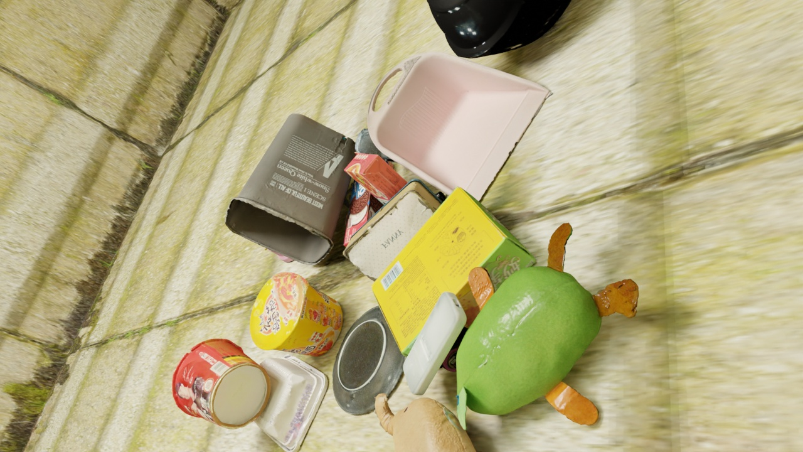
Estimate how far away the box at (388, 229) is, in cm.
92.6
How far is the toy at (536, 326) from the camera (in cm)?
64.8
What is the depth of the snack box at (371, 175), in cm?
99.7
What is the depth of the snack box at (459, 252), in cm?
81.0
